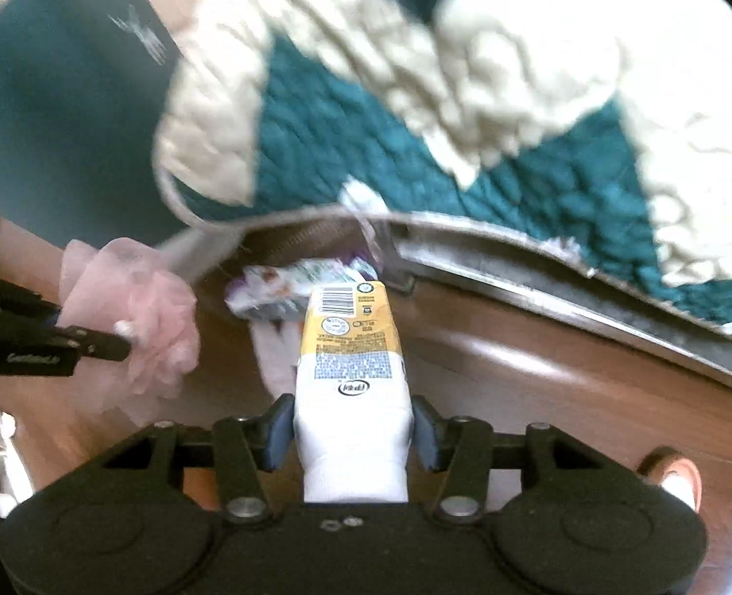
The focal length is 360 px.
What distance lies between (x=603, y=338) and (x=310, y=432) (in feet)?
1.212

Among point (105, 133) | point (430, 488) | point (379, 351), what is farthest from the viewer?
point (430, 488)

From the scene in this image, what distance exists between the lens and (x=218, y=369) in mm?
438

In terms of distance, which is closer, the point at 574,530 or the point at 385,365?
the point at 574,530

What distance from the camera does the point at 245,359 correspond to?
434mm

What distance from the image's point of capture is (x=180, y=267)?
0.330 metres

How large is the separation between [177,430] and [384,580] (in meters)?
0.069

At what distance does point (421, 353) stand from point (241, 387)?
0.222 meters

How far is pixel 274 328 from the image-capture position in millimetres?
395

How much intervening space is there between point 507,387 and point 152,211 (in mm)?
386

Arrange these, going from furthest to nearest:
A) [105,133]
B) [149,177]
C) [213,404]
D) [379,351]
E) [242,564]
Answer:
1. [213,404]
2. [149,177]
3. [105,133]
4. [379,351]
5. [242,564]

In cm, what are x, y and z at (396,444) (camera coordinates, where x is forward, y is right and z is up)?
(10.6, 0.9, -4.5)

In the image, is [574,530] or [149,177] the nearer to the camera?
[574,530]

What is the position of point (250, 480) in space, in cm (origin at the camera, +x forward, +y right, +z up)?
(6.2, -2.3, -3.6)

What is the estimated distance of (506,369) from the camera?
0.362 meters

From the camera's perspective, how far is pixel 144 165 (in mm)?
248

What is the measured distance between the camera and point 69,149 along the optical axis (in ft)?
0.581

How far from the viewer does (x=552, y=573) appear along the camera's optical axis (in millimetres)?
35

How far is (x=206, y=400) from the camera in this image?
1.393ft

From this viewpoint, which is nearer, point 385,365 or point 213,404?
point 385,365

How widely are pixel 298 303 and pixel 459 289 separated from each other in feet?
0.596

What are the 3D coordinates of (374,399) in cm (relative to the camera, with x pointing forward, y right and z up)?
(11.6, 0.3, -3.3)

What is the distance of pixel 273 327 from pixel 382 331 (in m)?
0.275
